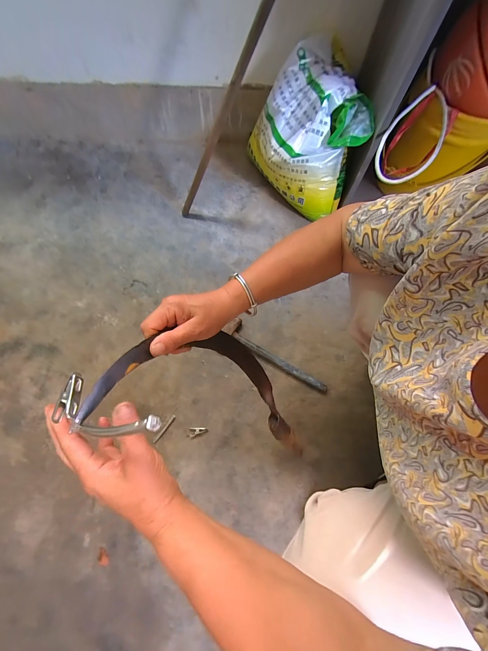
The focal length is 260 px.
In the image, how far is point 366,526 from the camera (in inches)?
11.78

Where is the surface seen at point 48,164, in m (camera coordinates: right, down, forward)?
(-0.674, -0.558, 0.893)

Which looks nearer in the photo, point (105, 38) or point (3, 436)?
point (3, 436)

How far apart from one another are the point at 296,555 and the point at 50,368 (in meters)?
0.720

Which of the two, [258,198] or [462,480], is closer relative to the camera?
[462,480]

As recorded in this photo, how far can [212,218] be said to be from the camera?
846 mm

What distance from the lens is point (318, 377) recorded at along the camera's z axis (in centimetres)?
68.6

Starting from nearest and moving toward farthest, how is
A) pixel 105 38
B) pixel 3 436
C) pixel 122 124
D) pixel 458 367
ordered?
1. pixel 458 367
2. pixel 3 436
3. pixel 105 38
4. pixel 122 124

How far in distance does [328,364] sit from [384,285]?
1.231 ft

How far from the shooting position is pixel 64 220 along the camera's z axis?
840 mm

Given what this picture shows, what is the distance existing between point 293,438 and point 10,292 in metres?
0.884

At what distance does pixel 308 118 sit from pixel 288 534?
0.993 meters

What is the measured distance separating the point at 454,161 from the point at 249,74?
61.0 centimetres

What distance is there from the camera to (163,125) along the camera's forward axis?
888 millimetres

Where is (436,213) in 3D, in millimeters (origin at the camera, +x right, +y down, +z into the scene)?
(172, -100, 231)

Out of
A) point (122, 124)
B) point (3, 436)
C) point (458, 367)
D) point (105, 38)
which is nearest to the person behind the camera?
point (458, 367)

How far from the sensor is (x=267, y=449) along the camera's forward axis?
0.634m

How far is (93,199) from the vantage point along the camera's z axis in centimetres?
87.3

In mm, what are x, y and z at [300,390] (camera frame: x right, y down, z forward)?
(148, 171, 677)

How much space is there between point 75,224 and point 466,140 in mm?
1099

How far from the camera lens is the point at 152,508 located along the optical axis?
0.226 meters

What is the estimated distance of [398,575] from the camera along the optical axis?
0.265 m

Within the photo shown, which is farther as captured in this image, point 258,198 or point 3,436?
point 258,198
